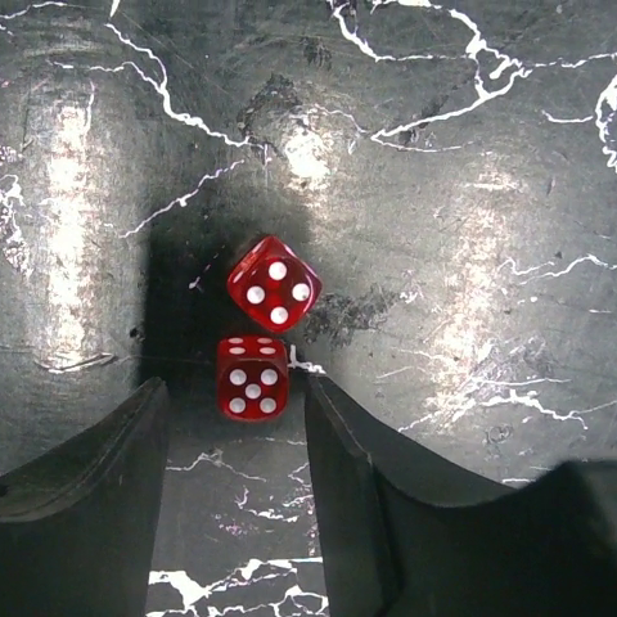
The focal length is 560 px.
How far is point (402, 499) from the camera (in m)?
0.065
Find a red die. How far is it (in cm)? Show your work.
Position in the image: (275, 286)
Edge pixels: (246, 313), (300, 260)
Span in the image = √((300 − 246)² + (313 − 260)²) = 76 px
True span ≈ 1.8 cm
Depth = focal length × true span ÷ span in the image = 560 × 1.8 ÷ 76 = 13.3 cm
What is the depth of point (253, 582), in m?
0.175
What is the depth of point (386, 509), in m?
0.070
